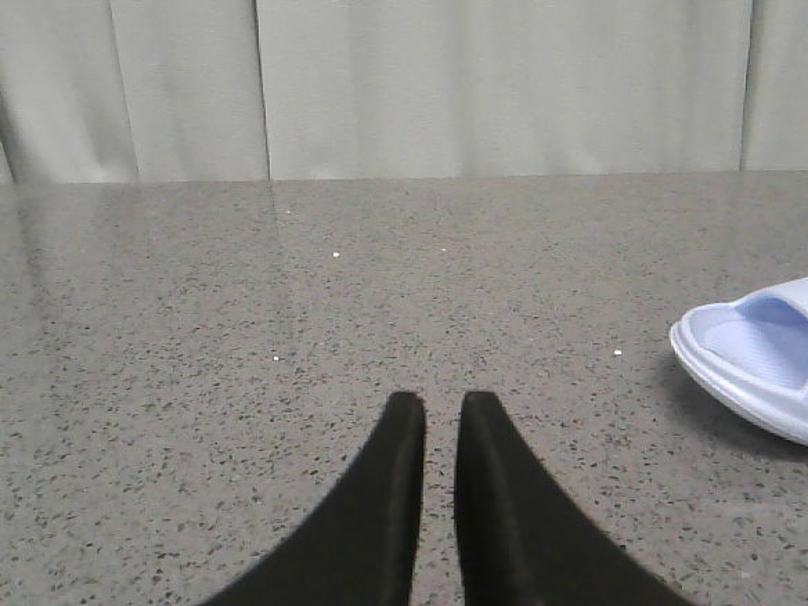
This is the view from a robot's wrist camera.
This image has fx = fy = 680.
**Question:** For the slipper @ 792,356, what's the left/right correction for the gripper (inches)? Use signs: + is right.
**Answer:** 6

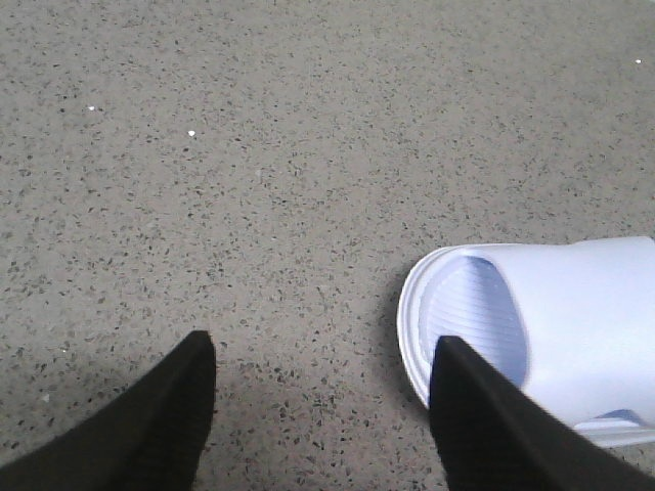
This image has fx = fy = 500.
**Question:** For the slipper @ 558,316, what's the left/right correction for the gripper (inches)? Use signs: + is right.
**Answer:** 4

